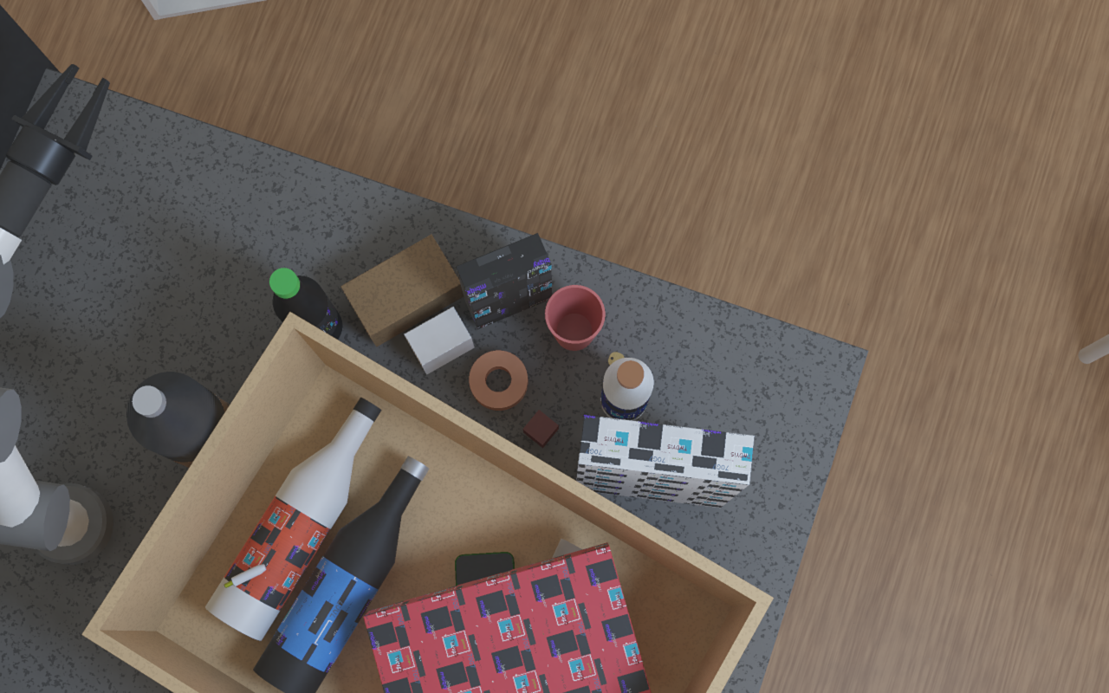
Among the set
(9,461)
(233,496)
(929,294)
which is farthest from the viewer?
(929,294)

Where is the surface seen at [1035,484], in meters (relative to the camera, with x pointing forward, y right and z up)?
(2.478, 0.826, -0.237)

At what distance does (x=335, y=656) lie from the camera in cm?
166.3

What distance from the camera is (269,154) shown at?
1.835 m

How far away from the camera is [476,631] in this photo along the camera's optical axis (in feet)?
5.237

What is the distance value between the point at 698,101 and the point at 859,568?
87.6 cm

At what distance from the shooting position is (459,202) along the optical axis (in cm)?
258.2

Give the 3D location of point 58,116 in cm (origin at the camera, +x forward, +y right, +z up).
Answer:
(184.6, -63.4, 29.4)

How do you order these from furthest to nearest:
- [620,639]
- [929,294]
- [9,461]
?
[929,294] → [620,639] → [9,461]

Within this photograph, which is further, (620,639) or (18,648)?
(18,648)

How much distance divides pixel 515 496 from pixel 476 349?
7.43 inches

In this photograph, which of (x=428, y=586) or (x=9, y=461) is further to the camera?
(x=428, y=586)

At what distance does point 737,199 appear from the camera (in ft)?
8.466

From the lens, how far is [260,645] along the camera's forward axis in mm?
1711

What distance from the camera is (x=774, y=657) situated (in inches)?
95.37

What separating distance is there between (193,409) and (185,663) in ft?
1.014

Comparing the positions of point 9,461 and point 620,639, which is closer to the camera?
point 9,461

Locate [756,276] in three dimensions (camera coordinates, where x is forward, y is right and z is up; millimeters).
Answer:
(2552, 358, 123)

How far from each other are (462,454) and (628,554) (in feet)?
0.770

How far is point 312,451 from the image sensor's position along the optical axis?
175.7 cm

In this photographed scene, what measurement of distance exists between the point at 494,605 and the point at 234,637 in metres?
0.339

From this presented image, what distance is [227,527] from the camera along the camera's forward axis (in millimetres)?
1739

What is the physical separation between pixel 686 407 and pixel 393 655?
0.465 m
